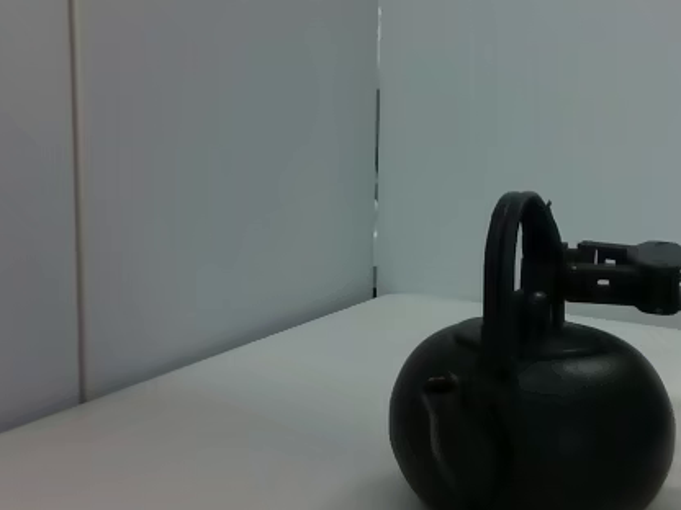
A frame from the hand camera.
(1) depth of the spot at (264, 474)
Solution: roughly 53.9 centimeters
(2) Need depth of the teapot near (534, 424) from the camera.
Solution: roughly 42.9 centimeters
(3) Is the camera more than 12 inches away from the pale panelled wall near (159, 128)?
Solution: yes
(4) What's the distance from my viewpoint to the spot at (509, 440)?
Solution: roughly 42.9 centimeters
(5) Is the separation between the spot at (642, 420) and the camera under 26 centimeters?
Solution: no
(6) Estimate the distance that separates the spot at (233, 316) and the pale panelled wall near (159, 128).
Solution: roughly 17.7 centimeters
